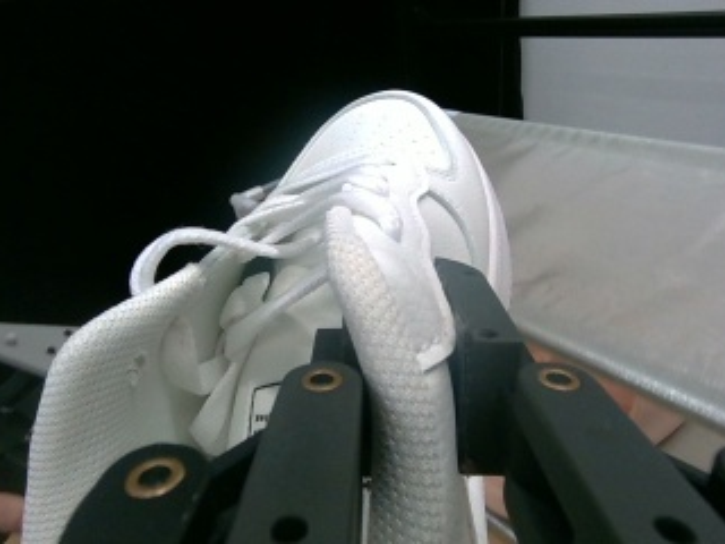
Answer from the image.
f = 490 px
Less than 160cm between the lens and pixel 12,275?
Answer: Yes.
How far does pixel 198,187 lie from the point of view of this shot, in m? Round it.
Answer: 1.19m.
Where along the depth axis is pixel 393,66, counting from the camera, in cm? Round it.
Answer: 148cm.
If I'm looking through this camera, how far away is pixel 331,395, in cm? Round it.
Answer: 7cm.
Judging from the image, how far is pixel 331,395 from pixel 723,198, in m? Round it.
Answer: 0.36m.
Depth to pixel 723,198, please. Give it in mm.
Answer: 325mm.
